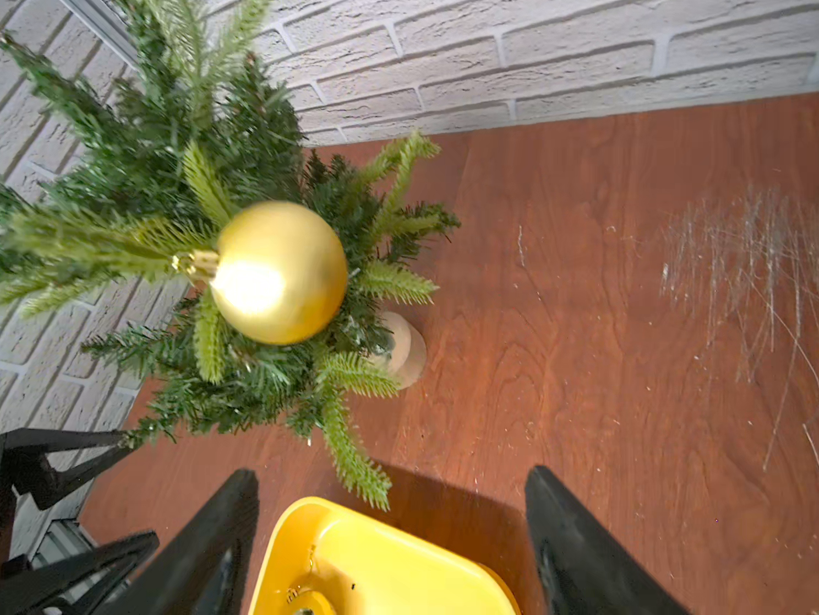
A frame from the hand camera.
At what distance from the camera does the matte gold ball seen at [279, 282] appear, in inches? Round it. It's 6 in away.
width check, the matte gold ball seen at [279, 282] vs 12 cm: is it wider Nope
